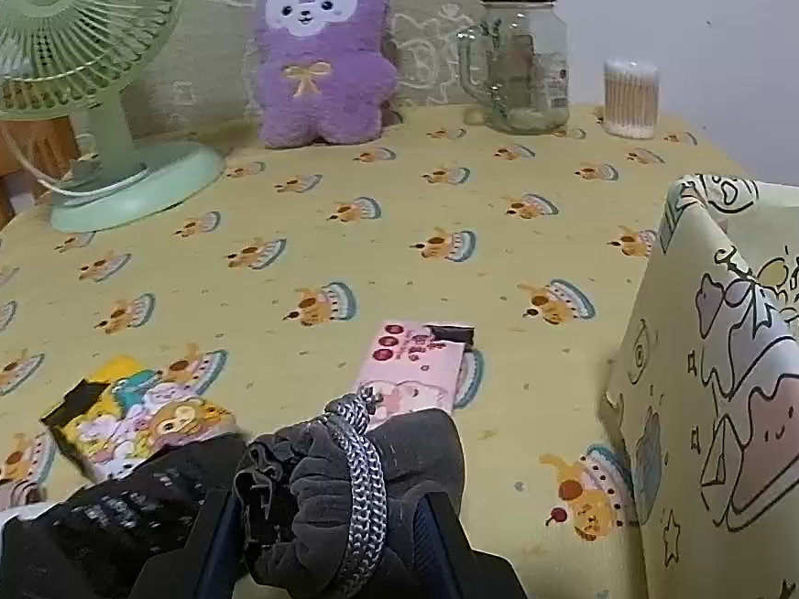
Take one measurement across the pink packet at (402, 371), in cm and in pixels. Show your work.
Physical size ≈ 4.0 cm
Opposite edges: (360, 369), (460, 375)
Size in pixels = √((460 − 360)² + (375 − 369)²) = 100 px
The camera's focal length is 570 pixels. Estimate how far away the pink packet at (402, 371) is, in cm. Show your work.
Depth = focal length × physical size / size in pixels = 570 × 4.0 / 100 = 22.8 cm
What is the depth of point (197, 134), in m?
0.598
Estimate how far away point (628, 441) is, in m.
0.166
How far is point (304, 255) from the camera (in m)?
0.336
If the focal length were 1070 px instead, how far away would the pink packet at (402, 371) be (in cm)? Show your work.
Depth = focal length × physical size / size in pixels = 1070 × 4.0 / 100 = 42.8 cm
